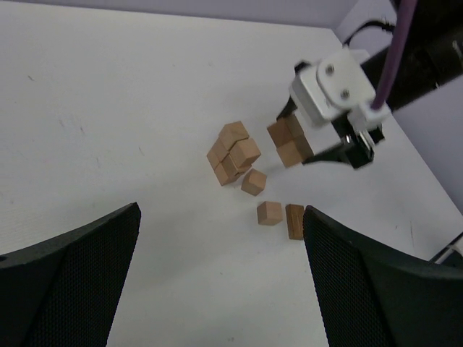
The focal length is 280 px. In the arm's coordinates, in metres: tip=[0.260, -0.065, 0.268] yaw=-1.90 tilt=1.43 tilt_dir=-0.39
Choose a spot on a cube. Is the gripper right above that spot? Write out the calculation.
Cube: at (244, 152)
Going straight down, the gripper lands at: (146, 285)
Gap right in the picture ≈ 0.097 m
Gap up in the picture ≈ 0.176 m
Picture right, in the arm's axes = (cos(yaw), sin(yaw)) = (cos(-1.90), sin(-1.90)) = (-0.323, -0.946)
Picture up, in the arm's axes = (-sin(yaw), cos(yaw)) = (0.946, -0.323)
Move = gap right × picture right + gap up × picture up = 0.097 × (-0.323, -0.946) + 0.176 × (0.946, -0.323) = (0.135, -0.149) m
Goal = tip + move = (0.260, -0.065) + (0.135, -0.149) = (0.395, -0.214) m
Distance to move = √(0.135² + (-0.149)²) = 0.201 m
Lined up (within 0.02 m)? 0.201 ≥ 0.02, so no
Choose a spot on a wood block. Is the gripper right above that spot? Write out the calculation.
Wood block: at (269, 211)
Going straight down, the gripper lands at: (146, 285)
Gap right in the picture ≈ 0.168 m
Gap up in the picture ≈ 0.121 m
Picture right, in the arm's axes = (cos(yaw), sin(yaw)) = (cos(-1.90), sin(-1.90)) = (-0.323, -0.946)
Picture up, in the arm's axes = (-sin(yaw), cos(yaw)) = (0.946, -0.323)
Move = gap right × picture right + gap up × picture up = 0.168 × (-0.323, -0.946) + 0.121 × (0.946, -0.323) = (0.060, -0.198) m
Goal = tip + move = (0.260, -0.065) + (0.060, -0.198) = (0.320, -0.263) m
Distance to move = √(0.060² + (-0.198)²) = 0.207 m
Lined up (within 0.02 m)? 0.207 ≥ 0.02, so no
